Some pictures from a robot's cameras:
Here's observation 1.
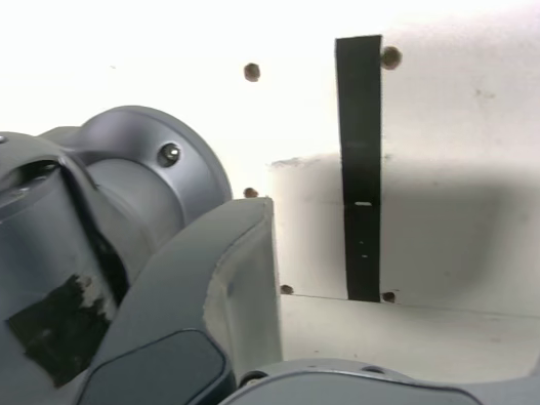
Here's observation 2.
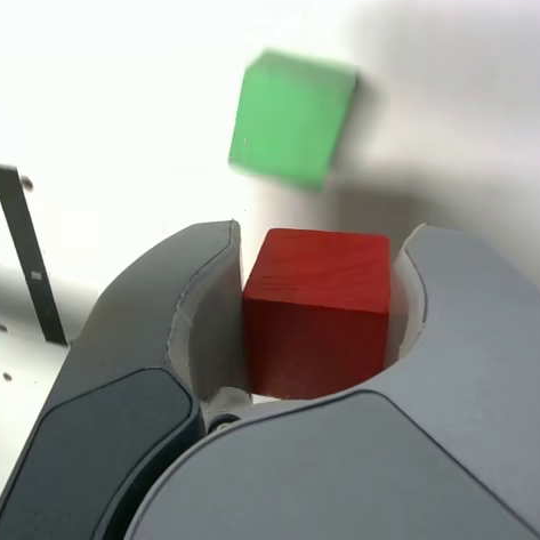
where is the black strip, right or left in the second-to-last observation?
right
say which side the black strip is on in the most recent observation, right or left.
left
